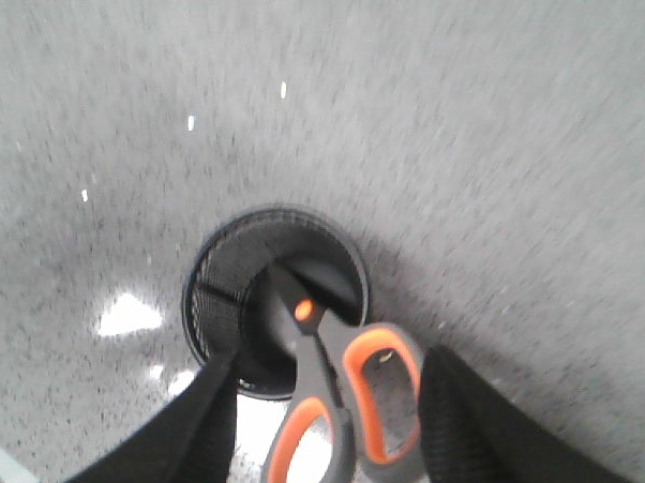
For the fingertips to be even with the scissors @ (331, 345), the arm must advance 0.098 m.
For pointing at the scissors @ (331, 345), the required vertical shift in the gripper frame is down.
